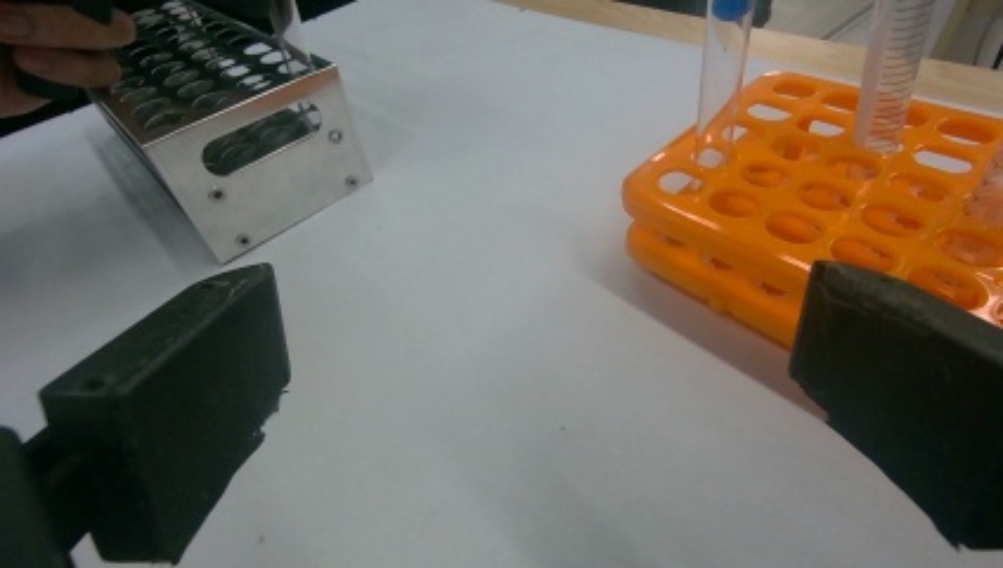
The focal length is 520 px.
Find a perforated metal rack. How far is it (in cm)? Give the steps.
Position in the image: (223, 105)
Endpoints: (156, 172), (304, 55)
Span in the image = √((304 - 156)² + (172 - 55)²) = 189 px
Actual span ≈ 9.7 cm
Distance from the camera = focal length · actual span / span in the image = 520 · 9.7 / 189 = 26.7 cm
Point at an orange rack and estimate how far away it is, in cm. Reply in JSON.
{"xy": [805, 199], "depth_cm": 18.9}
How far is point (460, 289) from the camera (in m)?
0.245
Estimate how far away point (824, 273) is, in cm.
7.7
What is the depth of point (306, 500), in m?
0.181
